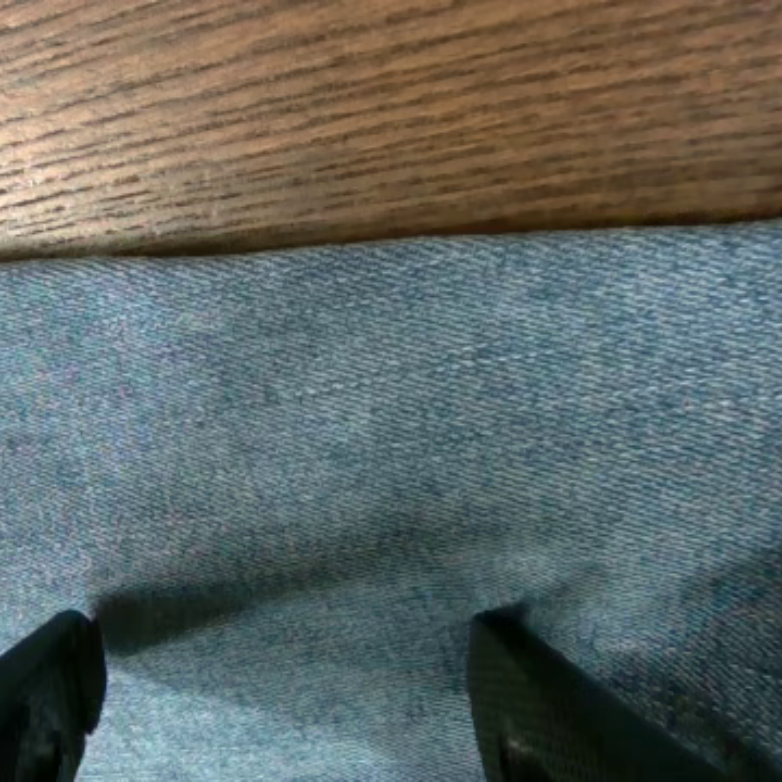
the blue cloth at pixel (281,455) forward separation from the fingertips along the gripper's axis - 1 centimetre
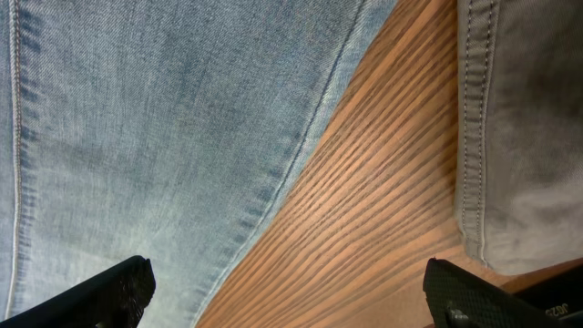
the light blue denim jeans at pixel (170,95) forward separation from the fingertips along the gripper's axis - 7 centimetres
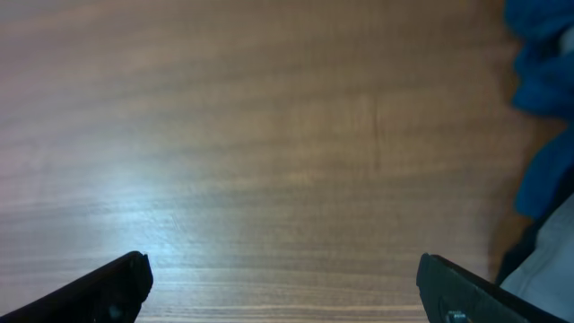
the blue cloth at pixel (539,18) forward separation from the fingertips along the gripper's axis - 26 centimetres
